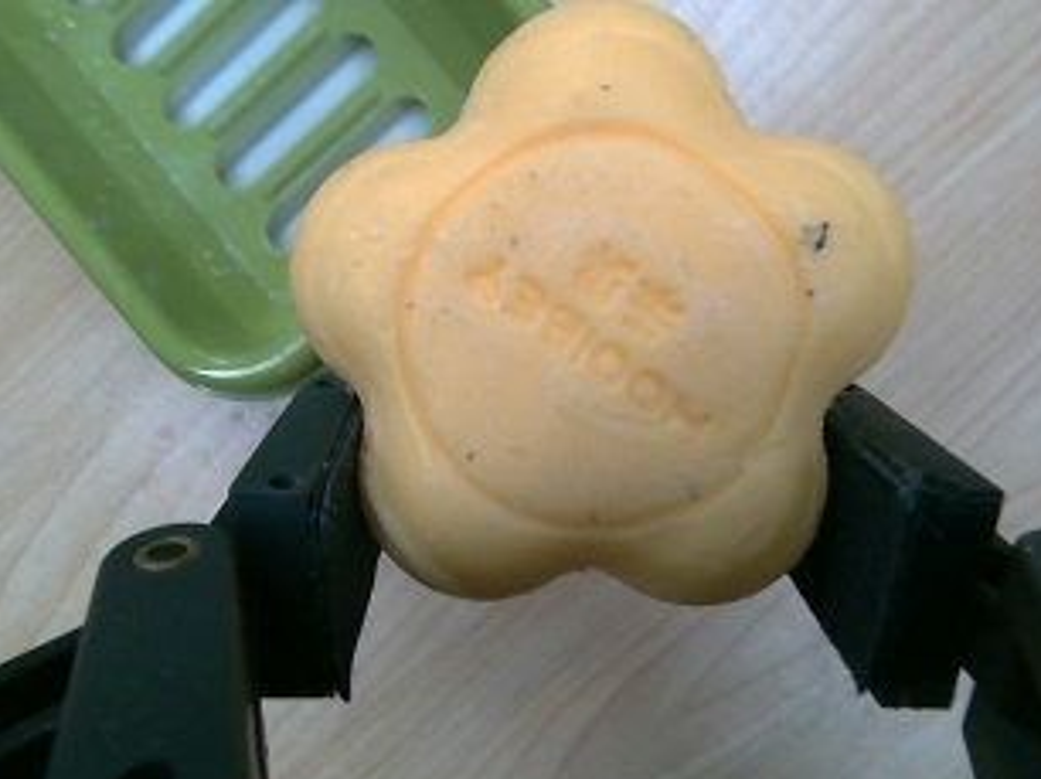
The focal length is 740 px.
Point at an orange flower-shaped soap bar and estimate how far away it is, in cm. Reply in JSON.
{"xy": [603, 273], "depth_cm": 6.4}
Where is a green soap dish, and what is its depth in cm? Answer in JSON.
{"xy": [168, 113], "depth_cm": 15.2}
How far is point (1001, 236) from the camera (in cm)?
15.0
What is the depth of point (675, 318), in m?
0.064
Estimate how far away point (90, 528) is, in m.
0.175
